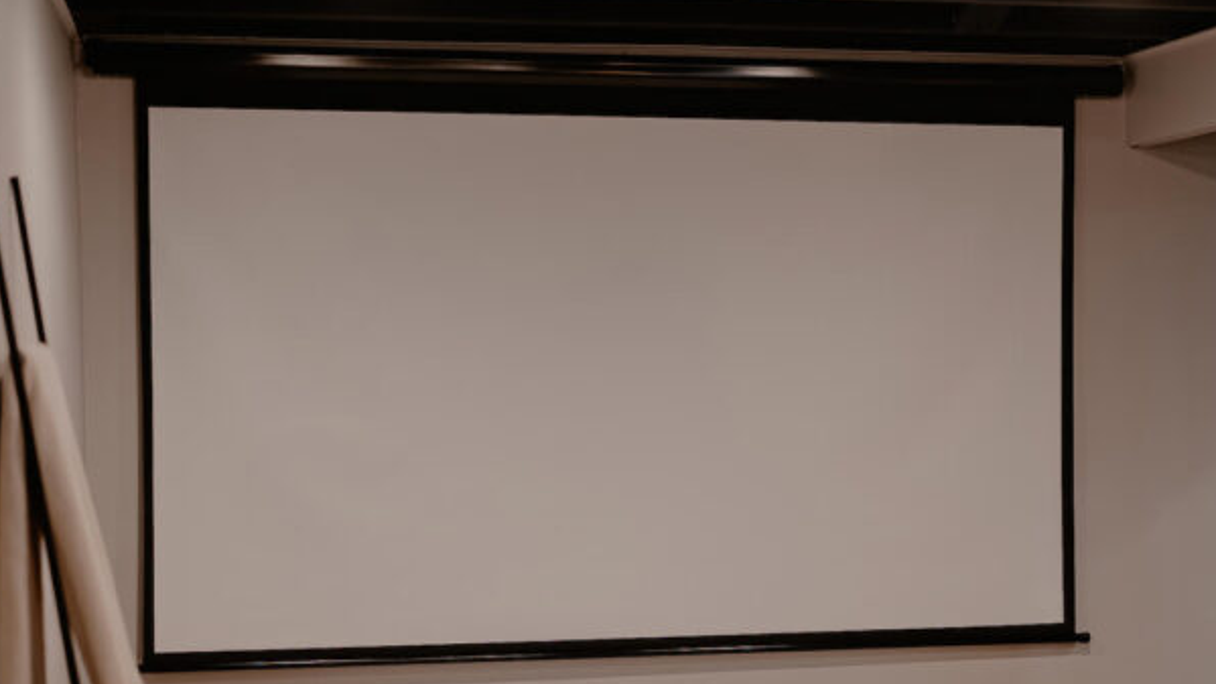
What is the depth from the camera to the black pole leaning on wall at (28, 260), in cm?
277.0
